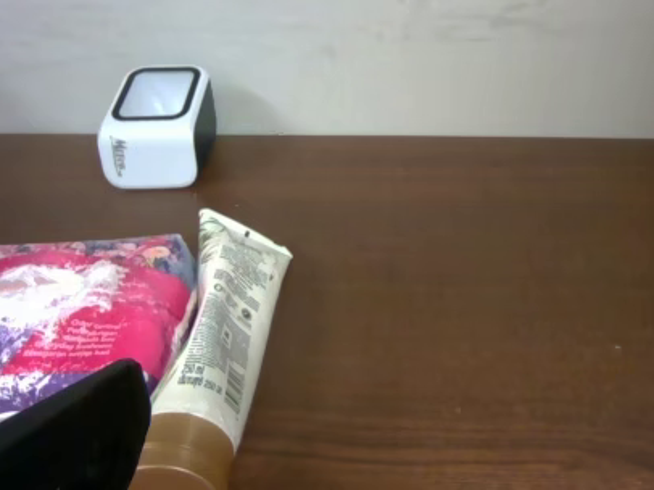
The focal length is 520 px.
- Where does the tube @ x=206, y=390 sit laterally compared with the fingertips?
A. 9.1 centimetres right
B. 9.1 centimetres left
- B
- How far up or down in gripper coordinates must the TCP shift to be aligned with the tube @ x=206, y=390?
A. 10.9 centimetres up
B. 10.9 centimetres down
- B
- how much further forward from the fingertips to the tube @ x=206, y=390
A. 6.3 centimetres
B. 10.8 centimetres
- B
